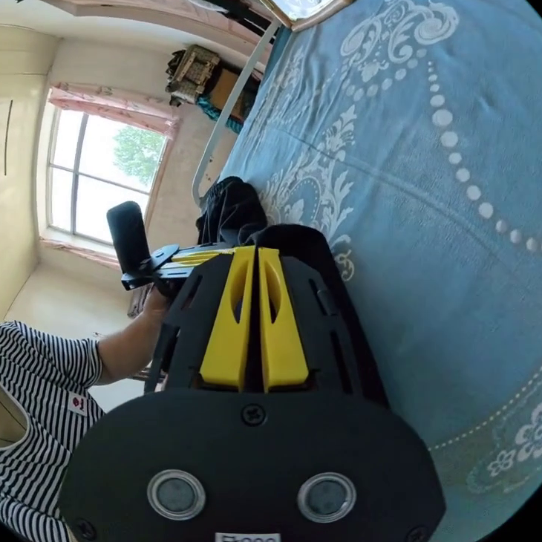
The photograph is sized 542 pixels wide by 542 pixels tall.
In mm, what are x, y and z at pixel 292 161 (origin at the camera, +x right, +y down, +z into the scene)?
(45, -217, 381)

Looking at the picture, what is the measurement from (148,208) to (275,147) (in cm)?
377.4

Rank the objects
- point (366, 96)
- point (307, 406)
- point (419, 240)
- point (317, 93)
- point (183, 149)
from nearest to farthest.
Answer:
point (307, 406)
point (419, 240)
point (366, 96)
point (317, 93)
point (183, 149)

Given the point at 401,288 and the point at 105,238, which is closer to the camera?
the point at 401,288

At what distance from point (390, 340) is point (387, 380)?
0.037m

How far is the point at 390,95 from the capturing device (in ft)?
0.628

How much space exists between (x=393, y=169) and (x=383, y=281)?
12.1 centimetres

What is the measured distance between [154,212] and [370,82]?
13.353 feet

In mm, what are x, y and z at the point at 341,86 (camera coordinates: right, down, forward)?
(136, -330, 277)

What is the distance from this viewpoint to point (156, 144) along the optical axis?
279.4 cm

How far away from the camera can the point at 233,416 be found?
47 mm

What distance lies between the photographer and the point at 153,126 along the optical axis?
2458mm

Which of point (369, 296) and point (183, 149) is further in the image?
point (183, 149)

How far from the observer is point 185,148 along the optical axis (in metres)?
2.908

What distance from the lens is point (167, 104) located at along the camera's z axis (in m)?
2.301

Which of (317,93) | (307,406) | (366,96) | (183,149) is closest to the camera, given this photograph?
(307,406)

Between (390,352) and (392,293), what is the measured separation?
5.4 centimetres

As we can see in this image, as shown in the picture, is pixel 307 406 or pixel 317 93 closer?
pixel 307 406

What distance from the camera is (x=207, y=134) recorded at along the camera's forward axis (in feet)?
9.215

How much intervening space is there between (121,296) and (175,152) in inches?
137.31

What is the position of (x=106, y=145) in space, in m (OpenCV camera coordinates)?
(-2.881, -2.180, 2.530)

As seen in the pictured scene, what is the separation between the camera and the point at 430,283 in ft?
0.489

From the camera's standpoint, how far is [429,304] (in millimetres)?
146
